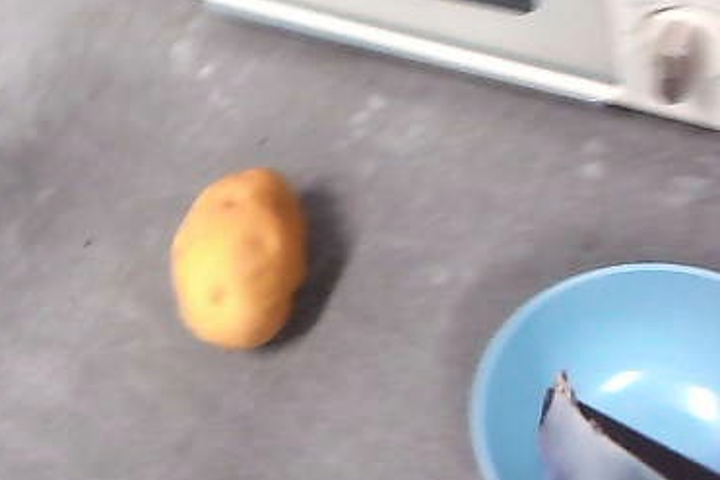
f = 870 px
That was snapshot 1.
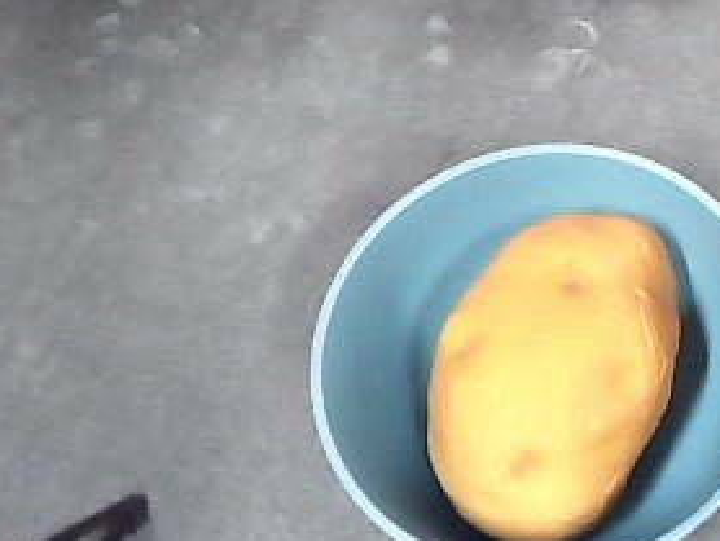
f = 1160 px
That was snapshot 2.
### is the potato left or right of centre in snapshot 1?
left

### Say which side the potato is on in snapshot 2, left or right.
right

